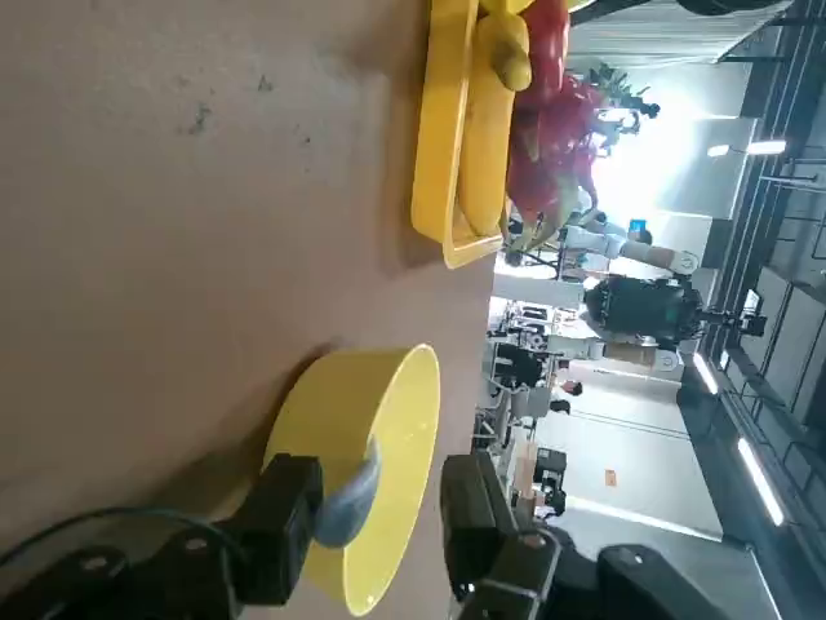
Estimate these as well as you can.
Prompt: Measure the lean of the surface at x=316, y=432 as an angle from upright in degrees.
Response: 14

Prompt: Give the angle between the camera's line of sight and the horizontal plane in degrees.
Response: 17

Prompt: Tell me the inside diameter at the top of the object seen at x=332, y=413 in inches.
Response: 4.4

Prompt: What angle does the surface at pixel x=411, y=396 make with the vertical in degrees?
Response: 21

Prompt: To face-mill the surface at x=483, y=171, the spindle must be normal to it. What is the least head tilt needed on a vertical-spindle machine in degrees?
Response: 73

